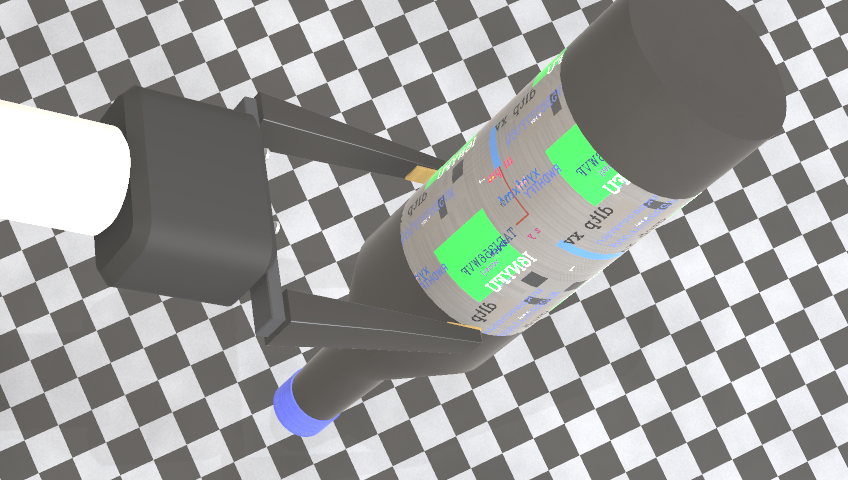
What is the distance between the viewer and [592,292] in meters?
0.809

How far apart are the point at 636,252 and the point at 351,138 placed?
22.5 cm

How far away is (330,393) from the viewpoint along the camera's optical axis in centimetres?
72.7

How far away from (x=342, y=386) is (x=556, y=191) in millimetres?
187

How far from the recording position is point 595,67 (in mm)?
558

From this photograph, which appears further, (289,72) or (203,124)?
(289,72)

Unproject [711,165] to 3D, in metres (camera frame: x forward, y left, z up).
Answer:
(0.560, -0.104, 0.027)

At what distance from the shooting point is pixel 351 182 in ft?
2.650

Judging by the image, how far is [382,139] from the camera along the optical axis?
2.166 feet

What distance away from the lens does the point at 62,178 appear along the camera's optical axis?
54.1 centimetres

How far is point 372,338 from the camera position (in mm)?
605

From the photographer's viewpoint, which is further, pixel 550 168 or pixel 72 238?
pixel 72 238

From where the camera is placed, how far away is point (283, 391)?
75.2 centimetres

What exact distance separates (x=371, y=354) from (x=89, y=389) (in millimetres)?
175

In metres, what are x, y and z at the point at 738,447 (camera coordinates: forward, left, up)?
(0.800, -0.163, -0.108)

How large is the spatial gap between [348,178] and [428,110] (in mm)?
57

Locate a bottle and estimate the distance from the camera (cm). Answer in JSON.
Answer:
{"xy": [555, 189], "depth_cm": 58.0}

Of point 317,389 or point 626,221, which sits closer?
point 626,221
